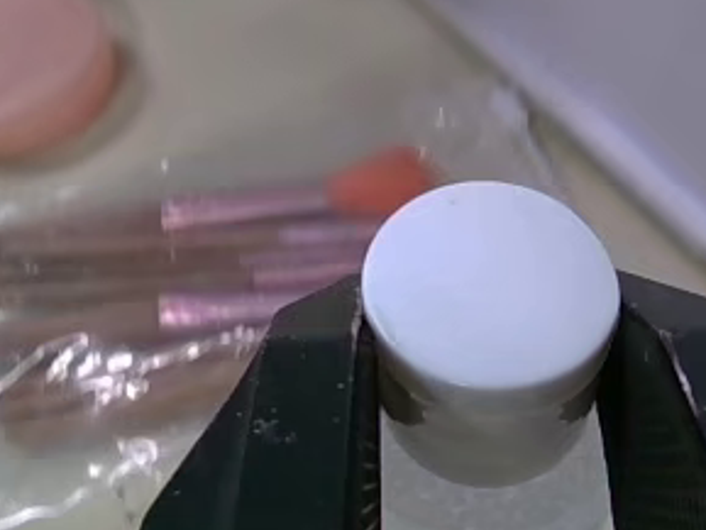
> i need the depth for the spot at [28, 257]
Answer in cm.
Roughly 23.0 centimeters.
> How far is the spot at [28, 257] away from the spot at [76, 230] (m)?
Around 0.013 meters, point to point.
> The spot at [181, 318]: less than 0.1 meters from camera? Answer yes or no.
No
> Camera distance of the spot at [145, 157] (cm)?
Looks like 24.5 centimeters.
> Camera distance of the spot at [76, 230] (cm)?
Looks like 23.2 centimeters.
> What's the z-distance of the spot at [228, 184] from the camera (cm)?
Estimated at 23.7 centimeters.
